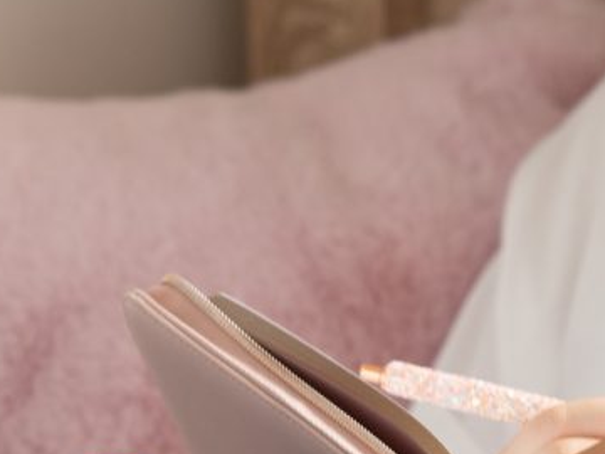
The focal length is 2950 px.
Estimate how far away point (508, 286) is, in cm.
126.3
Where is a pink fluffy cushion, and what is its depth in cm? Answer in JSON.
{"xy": [17, 316], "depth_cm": 126.3}
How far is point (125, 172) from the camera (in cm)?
131.7
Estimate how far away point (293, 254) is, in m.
1.31
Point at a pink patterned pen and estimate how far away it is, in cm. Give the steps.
Position in the image: (454, 392)
Endpoints: (360, 370), (555, 406)
Size in the image = sqrt((555 - 360)^2 + (406 - 370)^2) = 198 px
True size ≈ 6.8 cm
Distance from the camera = focal length * true size / size in the image = 2950 * 6.8 / 198 = 101.3 cm
